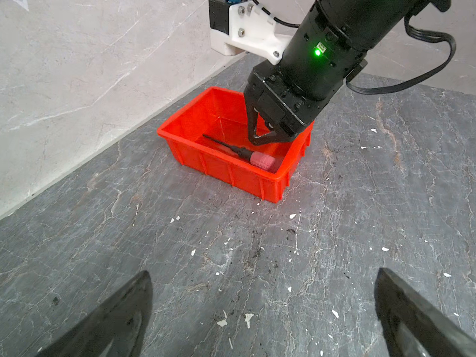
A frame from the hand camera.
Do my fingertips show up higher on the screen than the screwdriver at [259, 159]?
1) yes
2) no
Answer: 2) no
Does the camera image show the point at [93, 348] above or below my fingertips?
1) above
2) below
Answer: 2) below
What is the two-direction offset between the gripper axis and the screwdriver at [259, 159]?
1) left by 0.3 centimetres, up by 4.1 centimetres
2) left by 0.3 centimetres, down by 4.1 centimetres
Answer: 2) left by 0.3 centimetres, down by 4.1 centimetres
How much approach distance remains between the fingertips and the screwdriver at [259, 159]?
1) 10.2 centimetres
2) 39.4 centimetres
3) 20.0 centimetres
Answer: 3) 20.0 centimetres
